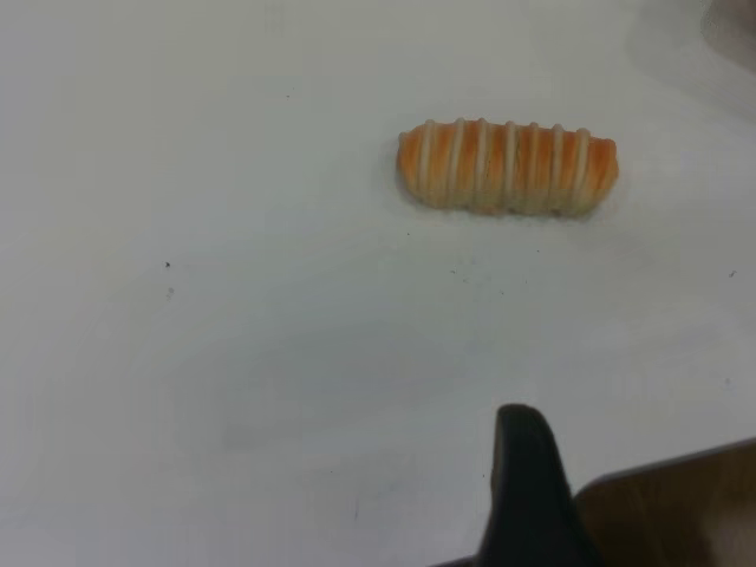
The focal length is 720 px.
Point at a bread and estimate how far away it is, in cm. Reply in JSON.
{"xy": [478, 165], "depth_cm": 44.1}
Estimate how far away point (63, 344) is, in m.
0.434
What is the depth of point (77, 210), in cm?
48.3
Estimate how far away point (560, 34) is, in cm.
55.6
